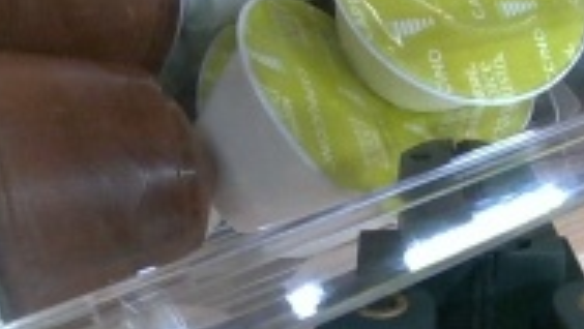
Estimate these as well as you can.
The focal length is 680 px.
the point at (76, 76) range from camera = 11 cm
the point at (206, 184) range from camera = 11 cm
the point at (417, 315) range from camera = 8 cm
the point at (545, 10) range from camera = 12 cm
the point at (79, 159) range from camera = 10 cm
